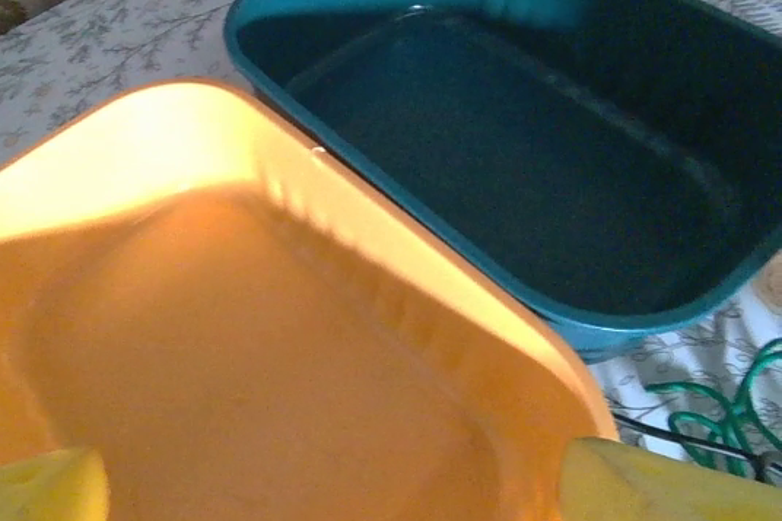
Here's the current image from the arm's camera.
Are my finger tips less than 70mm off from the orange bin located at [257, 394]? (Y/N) N.
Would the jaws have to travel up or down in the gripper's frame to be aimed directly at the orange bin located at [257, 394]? Down.
